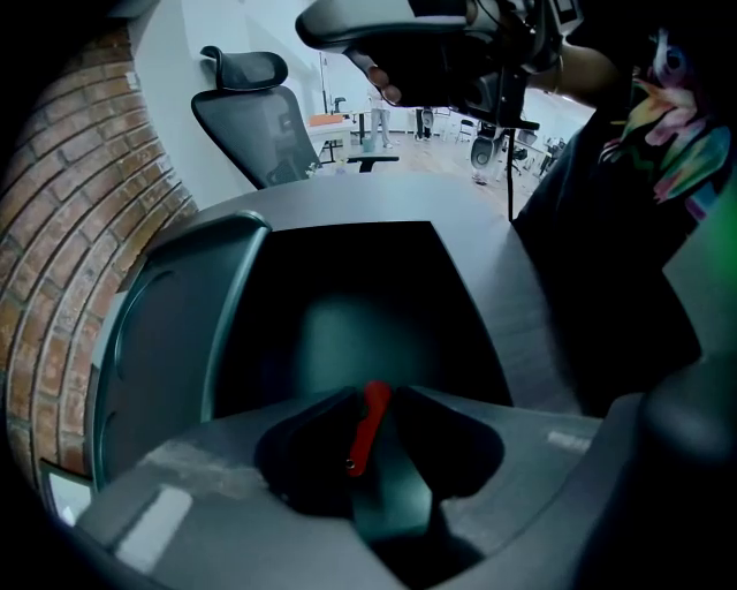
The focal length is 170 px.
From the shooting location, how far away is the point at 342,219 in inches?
8.64

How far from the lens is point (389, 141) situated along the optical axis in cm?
306.9

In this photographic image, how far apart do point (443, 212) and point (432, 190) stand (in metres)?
0.074

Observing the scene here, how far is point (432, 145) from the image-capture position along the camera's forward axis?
305.0 cm

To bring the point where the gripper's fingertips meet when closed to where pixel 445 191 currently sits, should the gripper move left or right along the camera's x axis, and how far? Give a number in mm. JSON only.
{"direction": "right", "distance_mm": 125}

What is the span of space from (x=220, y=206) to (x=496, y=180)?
3320 mm

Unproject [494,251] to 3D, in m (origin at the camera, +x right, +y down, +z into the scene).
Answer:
(0.160, -0.061, 0.194)

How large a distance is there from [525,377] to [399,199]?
0.916 feet

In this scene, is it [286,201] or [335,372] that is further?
[286,201]

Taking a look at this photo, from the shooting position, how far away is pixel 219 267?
3.39 inches

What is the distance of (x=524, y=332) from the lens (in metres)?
0.139

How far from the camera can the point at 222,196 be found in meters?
0.414

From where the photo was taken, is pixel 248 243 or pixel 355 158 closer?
pixel 248 243

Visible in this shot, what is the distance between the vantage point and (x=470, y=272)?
17.5cm

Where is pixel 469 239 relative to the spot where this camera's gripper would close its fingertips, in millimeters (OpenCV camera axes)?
(120, -132, 94)

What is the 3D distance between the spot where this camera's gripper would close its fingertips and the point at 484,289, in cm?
13.7

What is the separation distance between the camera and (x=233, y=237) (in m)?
0.098

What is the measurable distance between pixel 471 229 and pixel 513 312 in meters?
0.130

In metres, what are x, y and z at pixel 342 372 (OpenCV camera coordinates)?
(-0.023, 0.058, 0.129)

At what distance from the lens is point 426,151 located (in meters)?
2.759

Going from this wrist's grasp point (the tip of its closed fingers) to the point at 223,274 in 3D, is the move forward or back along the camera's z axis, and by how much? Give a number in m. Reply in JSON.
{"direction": "back", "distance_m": 0.027}

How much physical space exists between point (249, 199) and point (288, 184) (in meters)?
0.083

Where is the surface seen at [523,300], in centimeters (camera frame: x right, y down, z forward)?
(16.9, 0.1, 15.7)

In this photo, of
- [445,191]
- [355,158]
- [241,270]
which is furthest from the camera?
[355,158]

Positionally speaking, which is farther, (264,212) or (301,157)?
(301,157)

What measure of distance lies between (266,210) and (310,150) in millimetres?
553

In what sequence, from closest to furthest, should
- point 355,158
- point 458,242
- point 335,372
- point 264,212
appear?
point 335,372
point 458,242
point 264,212
point 355,158
